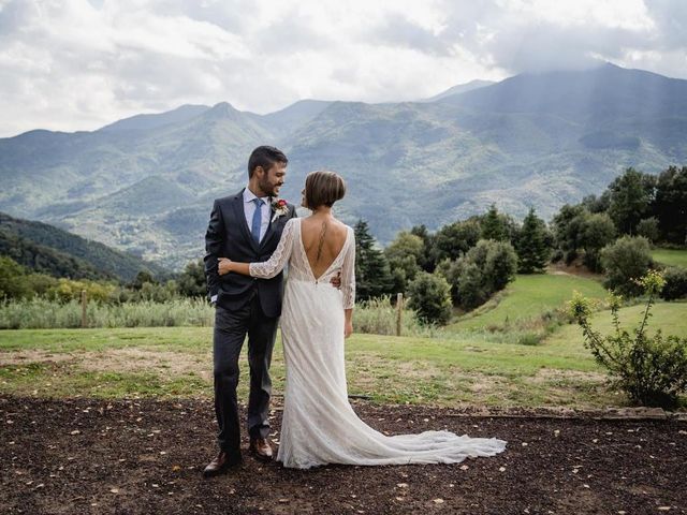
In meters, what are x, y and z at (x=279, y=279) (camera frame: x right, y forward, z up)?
(-0.62, 5.69, -0.21)

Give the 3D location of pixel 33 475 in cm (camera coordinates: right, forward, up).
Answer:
(-282, 536, -199)

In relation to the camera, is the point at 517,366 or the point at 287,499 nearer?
the point at 287,499

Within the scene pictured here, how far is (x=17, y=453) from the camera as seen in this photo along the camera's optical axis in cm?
593

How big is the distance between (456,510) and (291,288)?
2.43 meters

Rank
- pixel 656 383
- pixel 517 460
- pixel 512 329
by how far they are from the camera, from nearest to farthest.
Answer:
pixel 517 460 < pixel 656 383 < pixel 512 329

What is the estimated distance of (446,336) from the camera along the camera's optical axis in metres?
19.6

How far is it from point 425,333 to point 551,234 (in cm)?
6351

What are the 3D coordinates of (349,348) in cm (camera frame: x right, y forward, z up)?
(14, 1352, -208)

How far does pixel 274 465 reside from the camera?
224 inches

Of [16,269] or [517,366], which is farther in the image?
[16,269]

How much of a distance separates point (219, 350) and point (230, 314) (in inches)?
13.4

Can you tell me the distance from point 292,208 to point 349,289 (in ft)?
3.24

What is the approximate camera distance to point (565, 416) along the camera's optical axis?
7.37m

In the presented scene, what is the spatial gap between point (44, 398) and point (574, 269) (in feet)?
235

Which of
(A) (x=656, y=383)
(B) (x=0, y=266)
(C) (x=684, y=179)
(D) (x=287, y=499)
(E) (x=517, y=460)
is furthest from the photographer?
(C) (x=684, y=179)

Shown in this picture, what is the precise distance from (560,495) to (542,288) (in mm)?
58076

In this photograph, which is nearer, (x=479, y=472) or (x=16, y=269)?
(x=479, y=472)

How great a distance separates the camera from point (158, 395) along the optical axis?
27.7 ft

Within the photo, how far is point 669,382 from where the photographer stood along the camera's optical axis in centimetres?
795

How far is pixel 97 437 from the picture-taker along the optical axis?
6.46 metres

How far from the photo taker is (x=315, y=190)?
545cm

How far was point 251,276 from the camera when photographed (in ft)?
17.7
